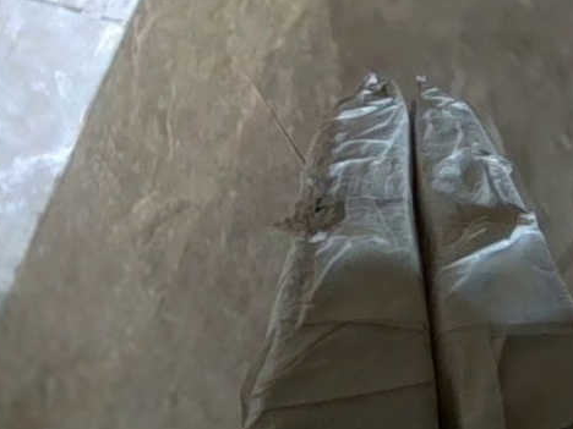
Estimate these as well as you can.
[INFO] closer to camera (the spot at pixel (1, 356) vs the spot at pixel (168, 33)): spot at pixel (168, 33)
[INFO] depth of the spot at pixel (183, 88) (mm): 610
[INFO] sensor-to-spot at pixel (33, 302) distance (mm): 795
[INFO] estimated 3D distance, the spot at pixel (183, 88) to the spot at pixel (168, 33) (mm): 63
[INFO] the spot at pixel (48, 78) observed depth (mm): 720
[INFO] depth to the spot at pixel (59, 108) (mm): 743
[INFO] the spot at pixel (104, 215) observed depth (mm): 692
